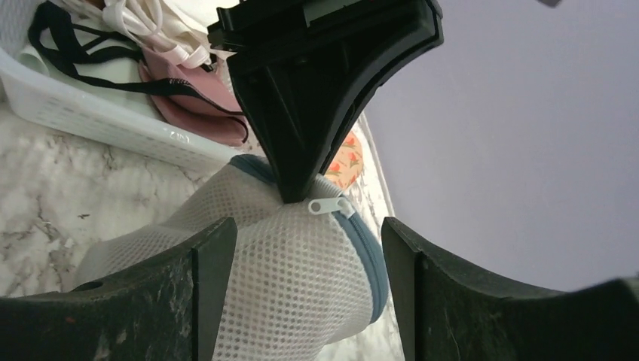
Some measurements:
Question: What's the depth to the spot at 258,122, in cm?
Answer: 17.8 centimeters.

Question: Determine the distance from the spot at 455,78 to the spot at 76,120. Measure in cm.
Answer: 75.0 centimeters.

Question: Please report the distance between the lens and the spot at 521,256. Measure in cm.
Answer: 62.9 centimeters.

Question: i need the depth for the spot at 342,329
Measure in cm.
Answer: 19.2 centimeters.

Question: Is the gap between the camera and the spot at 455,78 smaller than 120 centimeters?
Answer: Yes.

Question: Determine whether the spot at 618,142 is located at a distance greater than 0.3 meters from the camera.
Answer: Yes.

